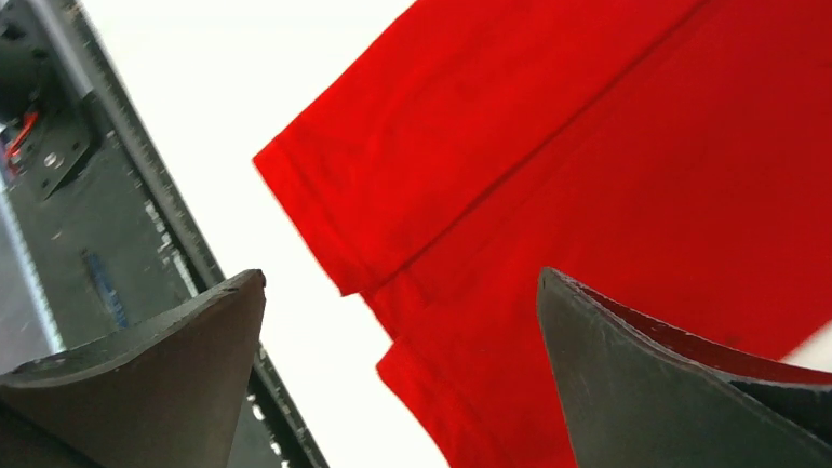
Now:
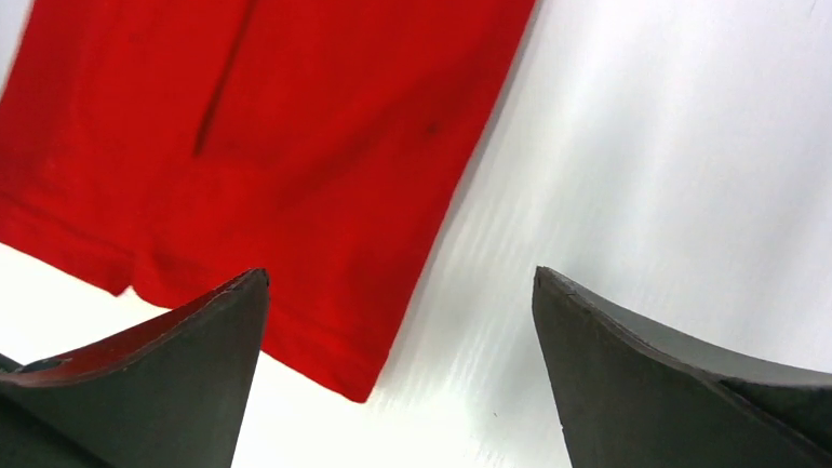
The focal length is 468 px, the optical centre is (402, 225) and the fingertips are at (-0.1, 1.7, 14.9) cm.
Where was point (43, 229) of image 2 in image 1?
[310, 207]
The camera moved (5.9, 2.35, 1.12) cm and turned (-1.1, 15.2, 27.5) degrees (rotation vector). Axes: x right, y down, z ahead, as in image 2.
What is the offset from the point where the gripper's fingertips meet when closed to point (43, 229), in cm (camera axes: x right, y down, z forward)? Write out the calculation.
Same point in image 1: (310, 207)
Lens distortion: small
With the camera's turn undone = (310, 207) rotated by (1.1, -15.2, -27.5) degrees = (176, 276)
Parallax in x = 176 − 43 = 133 px
Pixels from centre = 176 − 402 = -226 px
Depth = (focal length × move right − pixels from centre × move ahead) ÷ parallax = (468 × 5.9 − (-226) × 1.12) ÷ 133 = (2761.2 − (-253.12)) ÷ 133 = 3014.32 ÷ 133 = 22.7 cm
Right of the camera ≈ -17.7 cm
Down from the camera ≈ 0.2 cm
Offset = (right, down, depth) − fingertips = (-17.7, 0.2, 22.7) − (-0.1, 1.7, 14.9) = (-17.6, -1.5, 7.8) cm
Would the fingertips close on that exact spot? no
